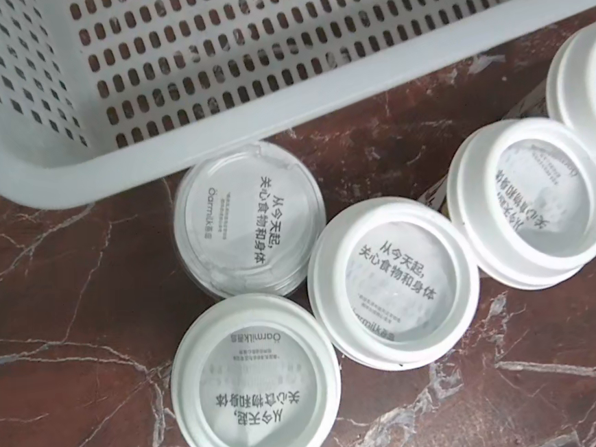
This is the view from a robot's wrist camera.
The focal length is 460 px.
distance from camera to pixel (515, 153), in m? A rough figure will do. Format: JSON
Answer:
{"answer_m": 0.23}
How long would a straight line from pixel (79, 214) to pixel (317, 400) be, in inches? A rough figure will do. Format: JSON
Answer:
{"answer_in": 6}
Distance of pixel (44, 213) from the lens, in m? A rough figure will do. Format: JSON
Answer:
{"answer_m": 0.25}
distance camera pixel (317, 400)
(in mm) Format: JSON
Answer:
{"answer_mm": 187}
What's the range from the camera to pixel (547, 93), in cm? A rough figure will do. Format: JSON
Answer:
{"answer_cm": 25}
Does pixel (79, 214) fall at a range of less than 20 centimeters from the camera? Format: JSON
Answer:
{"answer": false}
